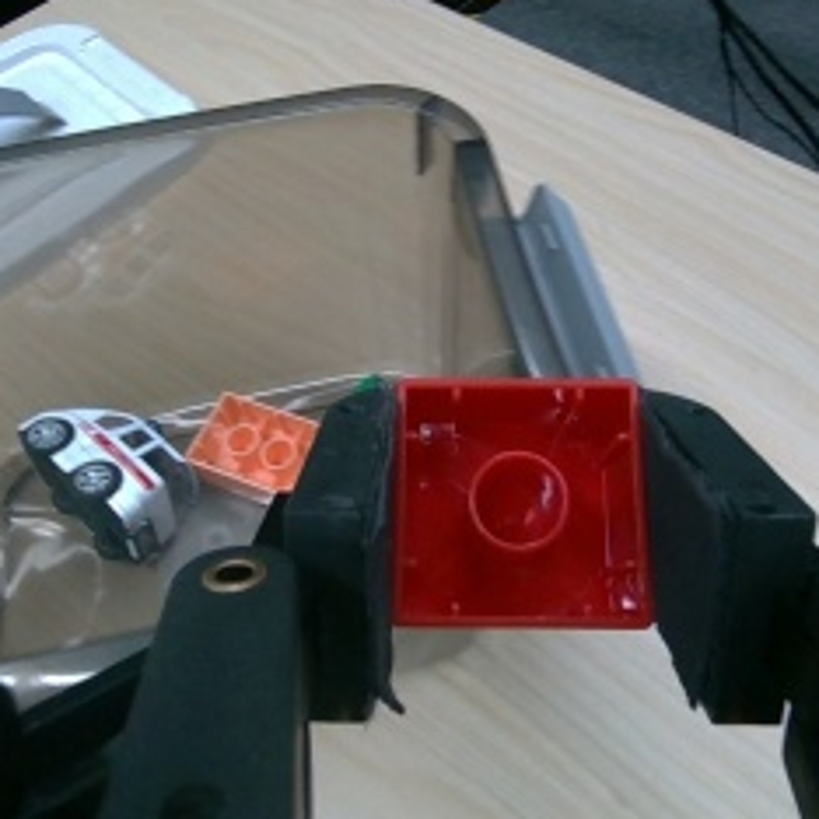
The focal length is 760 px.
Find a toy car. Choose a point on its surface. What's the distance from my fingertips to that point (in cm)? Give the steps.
Where the fingertips would meet: at (510, 443), depth: about 11.2 cm
Toy car: at (120, 477), depth: about 26.2 cm
Forward = object depth - fingertip depth = 26.2 - 11.2 = 15.0 cm
Right of the fingertips: about -12.2 cm
Down from the fingertips: about 2.1 cm
Straight-line distance = sqrt(forward^2 + right^2 + down^2) = sqrt(15.0^2 + (-12.2)^2 + 2.1^2) = 19.4 cm
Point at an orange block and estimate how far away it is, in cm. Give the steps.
Pixel: (253, 442)
Edge pixels: (232, 491), (266, 407)
Size in the image = sqrt((266 - 232)^2 + (491 - 407)^2) = 91 px
Real size: about 3.4 cm
Distance = focal length * real size / size in the image = 760 * 3.4 / 91 = 28.4 cm
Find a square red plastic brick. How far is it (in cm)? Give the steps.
Pixel: (519, 512)
Edge pixels: (523, 379), (523, 624)
Size in the image = 624 - 379 = 245 px
Real size: about 3.1 cm
Distance = focal length * real size / size in the image = 760 * 3.1 / 245 = 9.6 cm
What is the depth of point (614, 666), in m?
0.26
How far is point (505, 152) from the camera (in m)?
0.40
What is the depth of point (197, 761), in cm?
5.0
